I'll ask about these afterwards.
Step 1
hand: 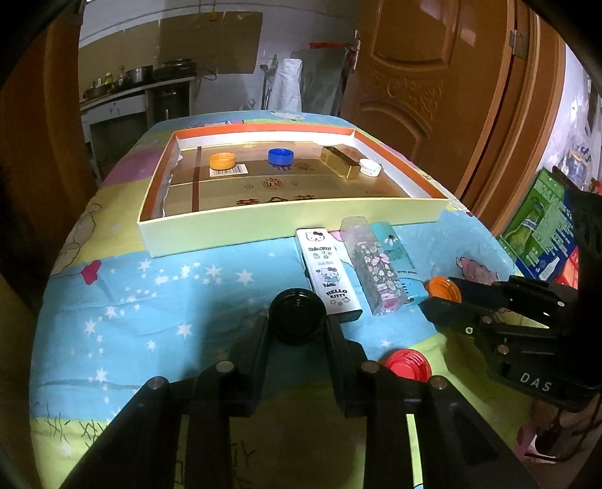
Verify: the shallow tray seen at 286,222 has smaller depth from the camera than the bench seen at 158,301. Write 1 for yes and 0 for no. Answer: 0
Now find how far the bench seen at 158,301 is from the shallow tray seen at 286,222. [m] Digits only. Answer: 0.104
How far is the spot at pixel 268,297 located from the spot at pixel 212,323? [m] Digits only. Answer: 0.038
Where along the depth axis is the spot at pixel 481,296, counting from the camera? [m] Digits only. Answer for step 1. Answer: 0.135
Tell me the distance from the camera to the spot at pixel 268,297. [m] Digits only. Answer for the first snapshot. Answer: 0.141
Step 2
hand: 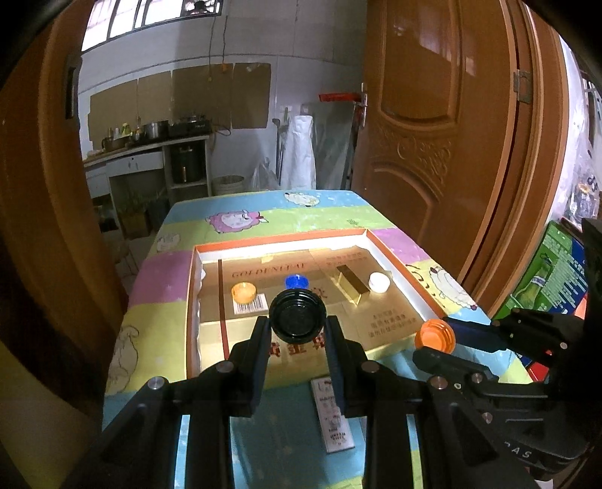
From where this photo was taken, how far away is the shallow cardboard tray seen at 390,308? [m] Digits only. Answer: 0.291
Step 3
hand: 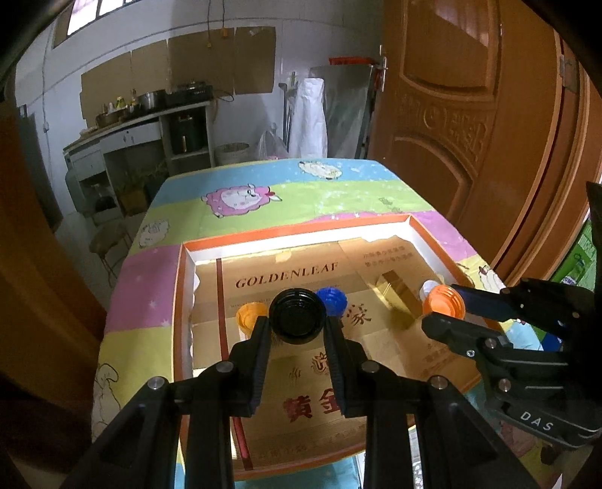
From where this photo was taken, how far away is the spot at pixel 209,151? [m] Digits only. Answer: 1.374
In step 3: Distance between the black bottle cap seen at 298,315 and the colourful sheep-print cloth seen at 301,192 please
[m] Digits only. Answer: 0.306
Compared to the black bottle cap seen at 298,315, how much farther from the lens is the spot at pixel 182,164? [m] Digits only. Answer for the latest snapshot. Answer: 1.296
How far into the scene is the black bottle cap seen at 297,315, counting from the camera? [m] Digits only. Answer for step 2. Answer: 0.118
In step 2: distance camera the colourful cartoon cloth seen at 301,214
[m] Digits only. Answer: 0.509
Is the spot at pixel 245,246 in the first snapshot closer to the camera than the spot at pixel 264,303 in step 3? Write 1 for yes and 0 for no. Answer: 1
